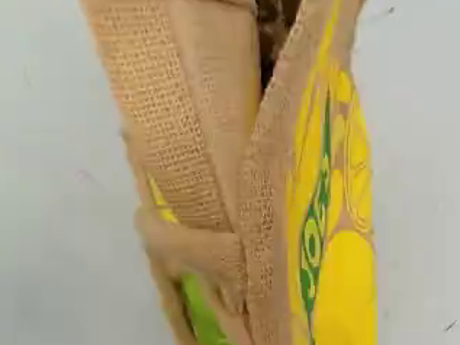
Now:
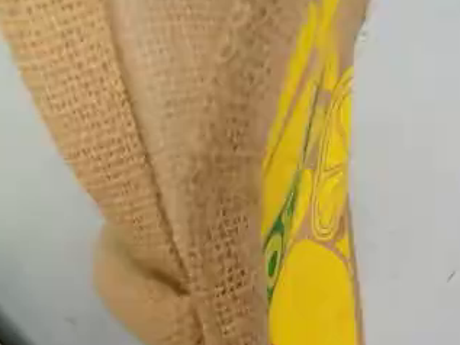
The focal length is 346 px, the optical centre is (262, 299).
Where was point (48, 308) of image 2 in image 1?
out of view
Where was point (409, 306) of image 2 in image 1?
out of view
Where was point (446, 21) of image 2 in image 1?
out of view
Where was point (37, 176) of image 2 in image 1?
out of view
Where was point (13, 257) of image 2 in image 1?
out of view
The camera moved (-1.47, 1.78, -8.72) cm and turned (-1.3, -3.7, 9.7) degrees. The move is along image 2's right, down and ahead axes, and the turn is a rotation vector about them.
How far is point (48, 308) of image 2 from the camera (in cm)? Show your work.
In image 1: out of view, so can't triangulate
Estimated depth: about 52.0 cm
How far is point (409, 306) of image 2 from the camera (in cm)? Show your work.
In image 1: out of view, so can't triangulate
Estimated depth: about 51.3 cm
